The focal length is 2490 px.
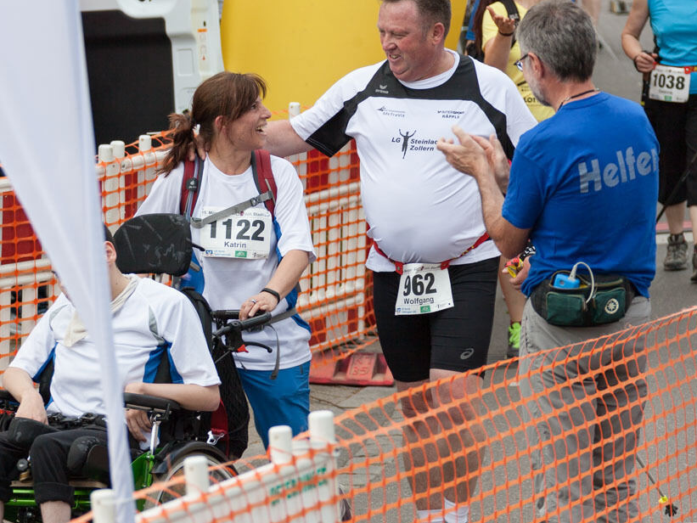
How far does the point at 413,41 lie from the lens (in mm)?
9312

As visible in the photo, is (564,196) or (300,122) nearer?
(564,196)

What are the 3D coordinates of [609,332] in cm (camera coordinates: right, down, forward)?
(86, 23, 818)

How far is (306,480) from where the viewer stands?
579 cm

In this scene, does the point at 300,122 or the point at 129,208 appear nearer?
the point at 300,122

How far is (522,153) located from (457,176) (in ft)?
4.87

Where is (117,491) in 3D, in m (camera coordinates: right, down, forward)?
(-0.45, 0.45, 4.88)

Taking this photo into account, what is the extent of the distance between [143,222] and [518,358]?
1506 millimetres

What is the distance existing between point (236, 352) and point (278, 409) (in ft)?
1.00

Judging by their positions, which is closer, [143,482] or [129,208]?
[143,482]

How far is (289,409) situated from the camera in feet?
30.8

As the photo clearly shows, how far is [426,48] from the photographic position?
9359 millimetres

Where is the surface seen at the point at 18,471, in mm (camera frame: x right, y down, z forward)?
(-1061, 675, 7989)

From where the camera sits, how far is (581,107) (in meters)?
7.86

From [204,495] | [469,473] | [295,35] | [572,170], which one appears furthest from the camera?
[295,35]

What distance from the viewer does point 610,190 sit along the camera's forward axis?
7.82 m

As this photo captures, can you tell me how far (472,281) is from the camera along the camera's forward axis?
9.52m

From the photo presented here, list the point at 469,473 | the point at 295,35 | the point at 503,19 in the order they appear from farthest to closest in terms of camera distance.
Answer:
the point at 295,35
the point at 503,19
the point at 469,473

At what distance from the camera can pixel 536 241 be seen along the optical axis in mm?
8214

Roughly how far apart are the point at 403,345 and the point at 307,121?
3.31 ft

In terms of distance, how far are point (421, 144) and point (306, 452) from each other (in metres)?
3.72

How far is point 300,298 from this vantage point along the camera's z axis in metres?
14.2

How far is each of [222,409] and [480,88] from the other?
1642 mm
